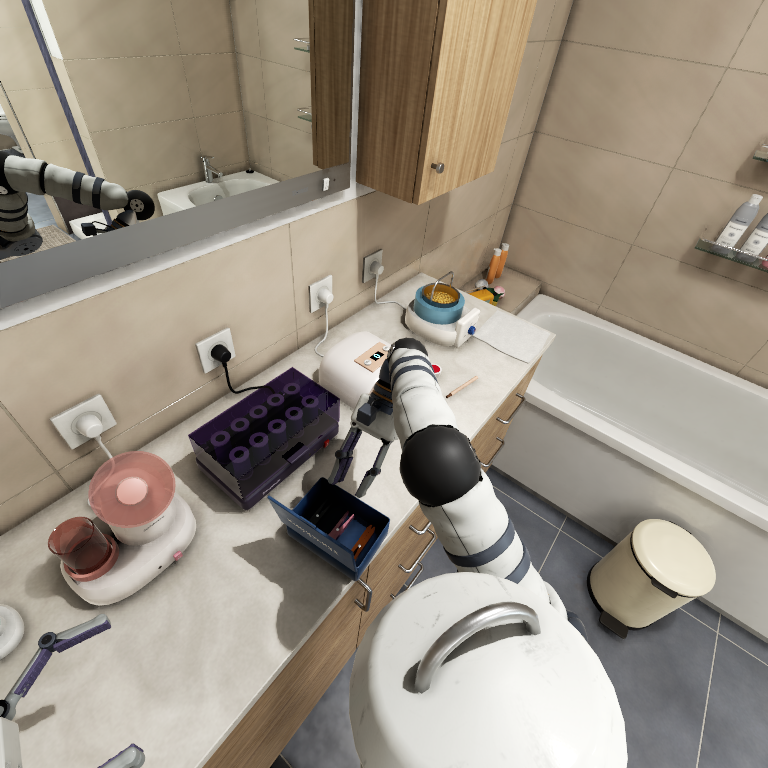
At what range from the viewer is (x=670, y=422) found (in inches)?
75.66

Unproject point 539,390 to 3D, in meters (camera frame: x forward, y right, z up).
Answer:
(1.565, 0.585, -0.024)

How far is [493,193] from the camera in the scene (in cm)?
171.6

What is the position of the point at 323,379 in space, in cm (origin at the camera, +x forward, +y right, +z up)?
(104.0, -15.1, 1.1)

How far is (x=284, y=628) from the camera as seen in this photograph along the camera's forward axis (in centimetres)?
67.6

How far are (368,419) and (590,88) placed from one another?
1674 millimetres

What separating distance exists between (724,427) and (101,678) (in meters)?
2.239

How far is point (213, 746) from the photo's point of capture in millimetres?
569

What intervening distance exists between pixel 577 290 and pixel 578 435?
31.27 inches

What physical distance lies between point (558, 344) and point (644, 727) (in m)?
1.467

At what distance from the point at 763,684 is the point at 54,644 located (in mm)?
2060

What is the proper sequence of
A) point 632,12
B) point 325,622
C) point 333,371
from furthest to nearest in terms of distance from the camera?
point 632,12, point 333,371, point 325,622

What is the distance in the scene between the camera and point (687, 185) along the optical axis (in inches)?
59.87

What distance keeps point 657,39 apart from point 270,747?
2336 millimetres

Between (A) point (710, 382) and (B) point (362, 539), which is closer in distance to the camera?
(B) point (362, 539)

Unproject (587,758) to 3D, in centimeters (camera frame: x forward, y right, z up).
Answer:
(18.7, 9.2, -16.9)

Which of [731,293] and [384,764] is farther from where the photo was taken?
[731,293]

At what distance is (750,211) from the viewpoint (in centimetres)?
138.4

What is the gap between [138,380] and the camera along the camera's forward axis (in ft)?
2.668

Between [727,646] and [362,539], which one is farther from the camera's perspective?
[727,646]

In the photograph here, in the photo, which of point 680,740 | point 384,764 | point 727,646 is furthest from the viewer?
point 727,646

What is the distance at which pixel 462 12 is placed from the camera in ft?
2.469

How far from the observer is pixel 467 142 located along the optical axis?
3.236ft
